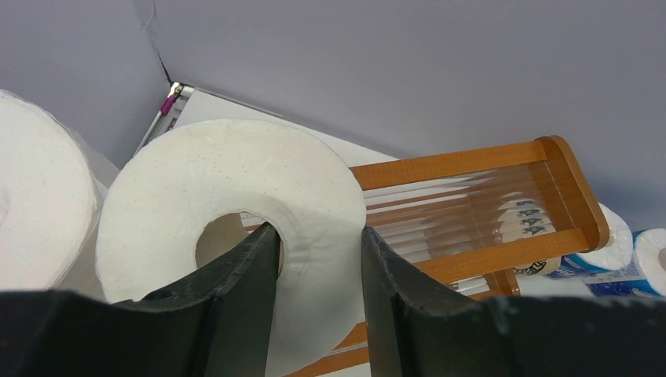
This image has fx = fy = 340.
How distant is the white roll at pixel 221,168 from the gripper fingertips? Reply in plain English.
It measures 5cm.
